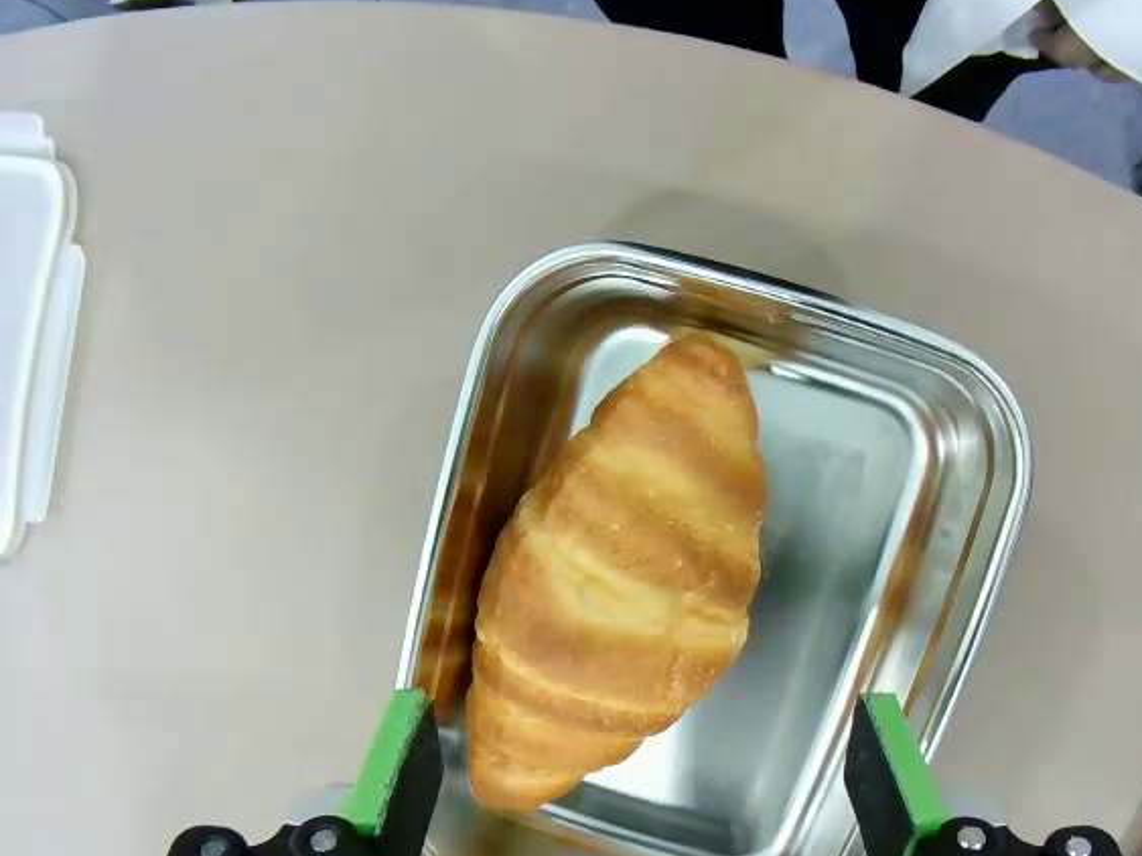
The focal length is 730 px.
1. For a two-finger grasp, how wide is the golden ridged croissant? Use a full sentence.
The width across the golden ridged croissant works out to 6.5 cm.
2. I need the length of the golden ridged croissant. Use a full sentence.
At its longest, the golden ridged croissant measures roughly 12.1 cm.
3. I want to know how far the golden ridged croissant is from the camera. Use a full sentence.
In this image, the depth of the golden ridged croissant is roughly 16.9 cm.
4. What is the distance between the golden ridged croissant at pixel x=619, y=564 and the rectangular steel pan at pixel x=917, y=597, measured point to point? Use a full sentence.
Taking depth into account, the golden ridged croissant and the rectangular steel pan are 8.0 cm apart.
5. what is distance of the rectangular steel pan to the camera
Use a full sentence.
The z-distance from the camera to the rectangular steel pan is 18.5 cm.
